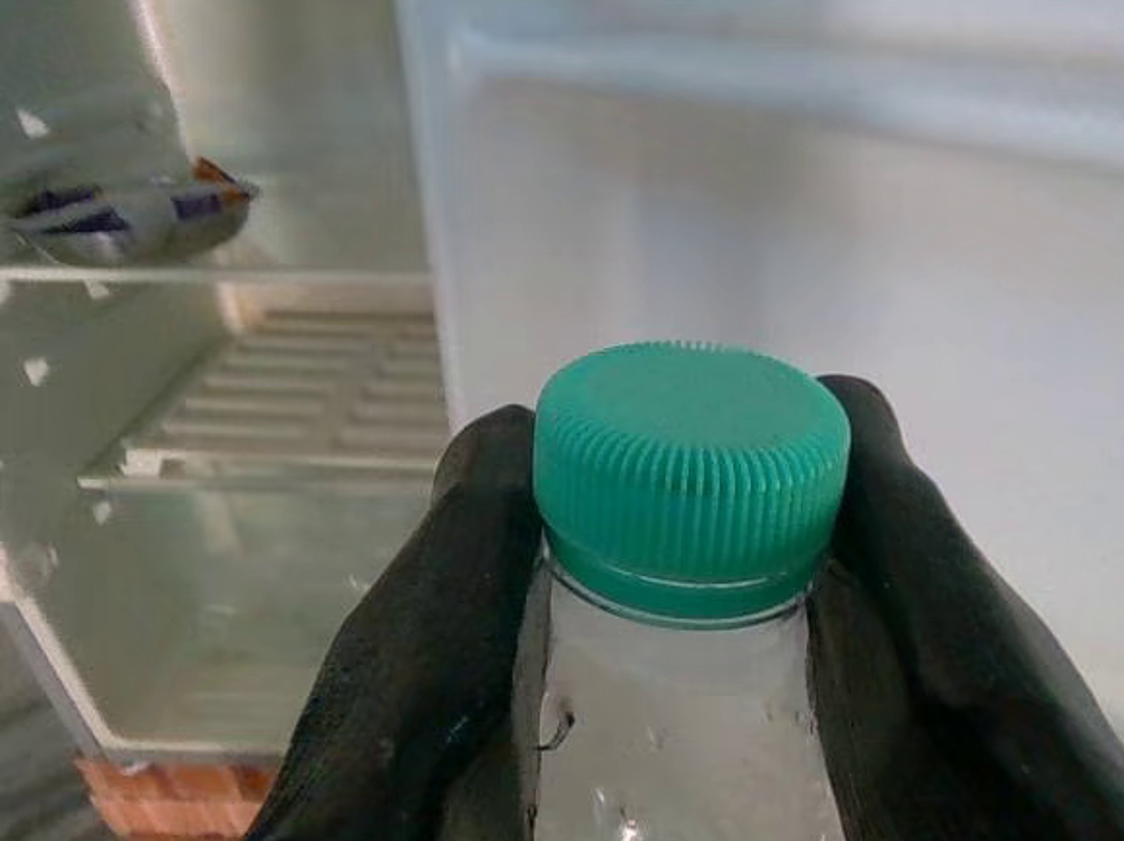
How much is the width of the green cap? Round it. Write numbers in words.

Three centimetres.

